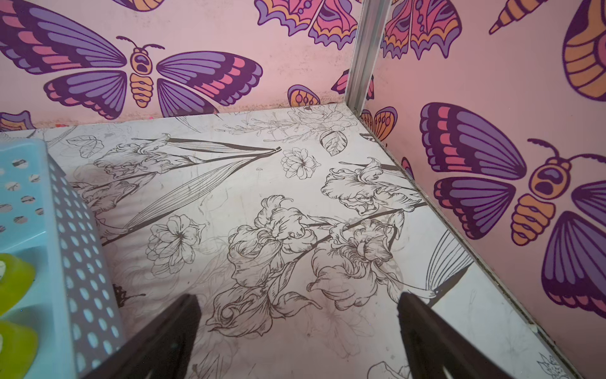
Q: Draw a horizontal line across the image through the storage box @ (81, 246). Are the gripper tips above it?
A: No.
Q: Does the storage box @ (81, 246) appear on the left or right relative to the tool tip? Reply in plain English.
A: Relative to the gripper, the storage box @ (81, 246) is on the left.
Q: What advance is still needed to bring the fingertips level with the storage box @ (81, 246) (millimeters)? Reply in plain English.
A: The approach depth from the fingertips to the storage box @ (81, 246) is about 53 millimeters.
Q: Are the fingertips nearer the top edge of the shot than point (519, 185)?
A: No.
